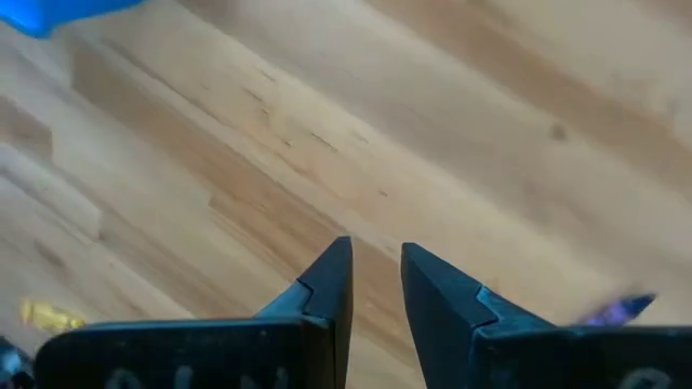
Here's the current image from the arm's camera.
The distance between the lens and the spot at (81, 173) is 0.263 m.
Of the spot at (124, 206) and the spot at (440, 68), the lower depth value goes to the spot at (440, 68).
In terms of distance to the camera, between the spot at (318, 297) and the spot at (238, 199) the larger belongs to the spot at (238, 199).
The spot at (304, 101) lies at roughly 0.173 m from the camera.
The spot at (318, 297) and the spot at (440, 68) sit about 0.114 m from each other.
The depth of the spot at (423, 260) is 0.090 m.
